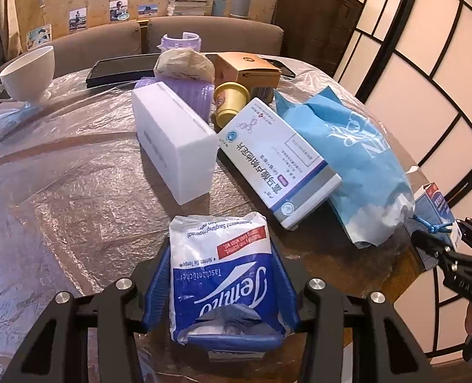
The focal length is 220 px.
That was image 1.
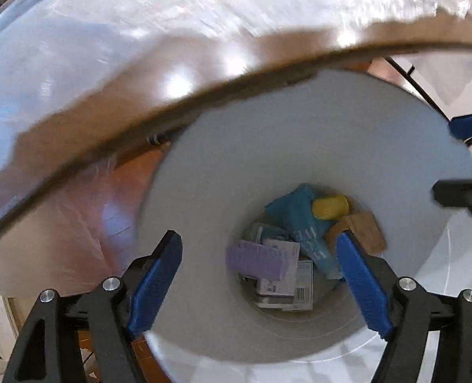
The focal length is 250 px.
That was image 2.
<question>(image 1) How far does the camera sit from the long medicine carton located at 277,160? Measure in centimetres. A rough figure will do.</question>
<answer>about 15cm</answer>
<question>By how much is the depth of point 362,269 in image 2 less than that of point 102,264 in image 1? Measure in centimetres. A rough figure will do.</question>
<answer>3cm</answer>
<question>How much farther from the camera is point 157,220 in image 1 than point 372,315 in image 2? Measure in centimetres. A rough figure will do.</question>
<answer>7cm</answer>
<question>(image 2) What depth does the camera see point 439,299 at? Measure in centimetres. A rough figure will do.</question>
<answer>about 5cm</answer>
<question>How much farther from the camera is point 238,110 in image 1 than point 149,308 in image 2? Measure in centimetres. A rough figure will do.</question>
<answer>11cm</answer>
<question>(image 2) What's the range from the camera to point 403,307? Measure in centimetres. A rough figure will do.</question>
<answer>about 5cm</answer>
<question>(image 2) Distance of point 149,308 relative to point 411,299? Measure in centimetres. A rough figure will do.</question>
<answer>about 9cm</answer>
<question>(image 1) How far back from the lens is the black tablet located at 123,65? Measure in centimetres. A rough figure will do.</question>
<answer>about 22cm</answer>
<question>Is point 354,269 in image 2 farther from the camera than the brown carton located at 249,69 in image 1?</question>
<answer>no</answer>
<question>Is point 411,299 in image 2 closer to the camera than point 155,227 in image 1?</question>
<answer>yes</answer>
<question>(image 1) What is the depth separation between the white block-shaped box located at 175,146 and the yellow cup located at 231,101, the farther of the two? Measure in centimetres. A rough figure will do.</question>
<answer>about 8cm</answer>
